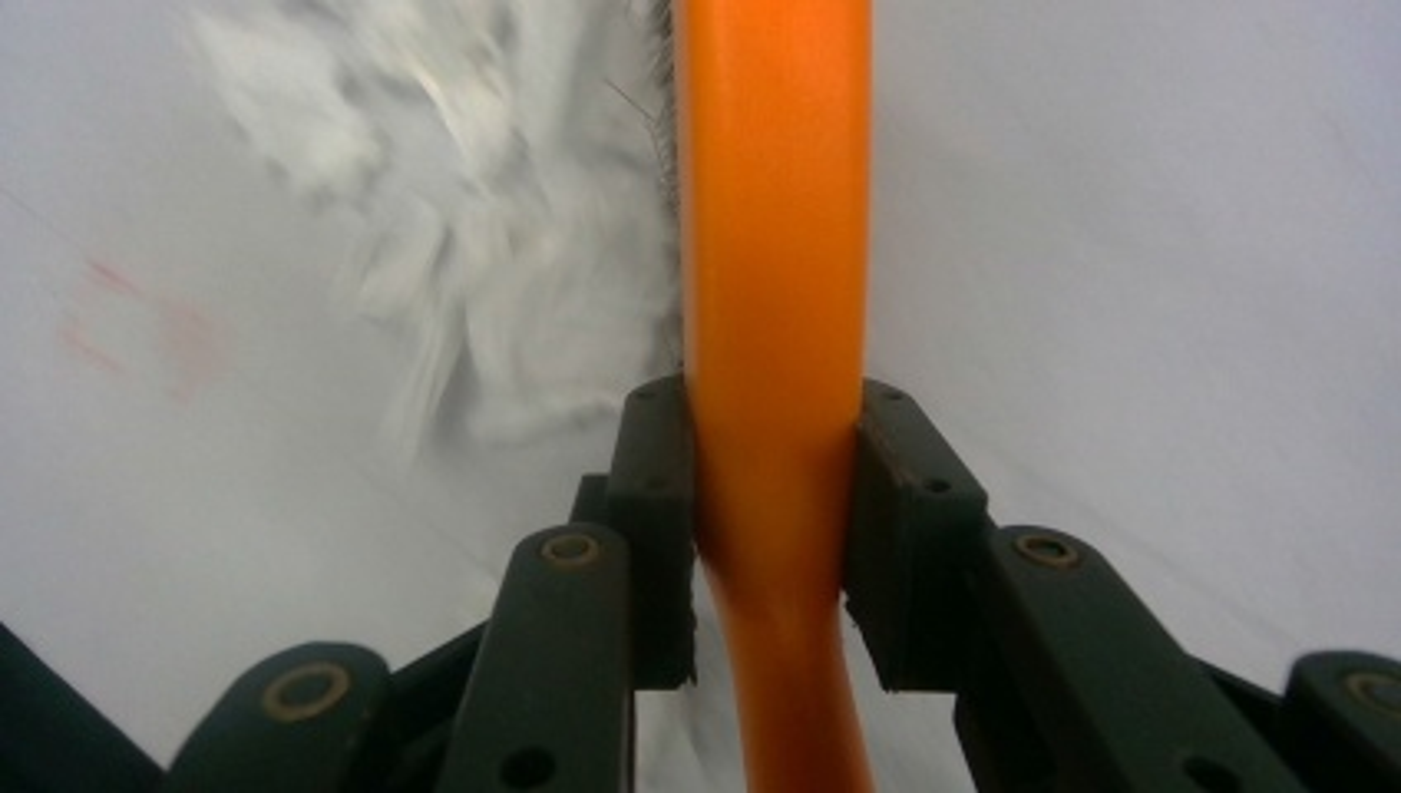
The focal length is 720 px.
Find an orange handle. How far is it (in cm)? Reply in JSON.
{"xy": [771, 54], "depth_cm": 8.3}
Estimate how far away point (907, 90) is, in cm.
15.0
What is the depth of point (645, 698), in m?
0.167
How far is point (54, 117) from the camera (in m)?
0.197
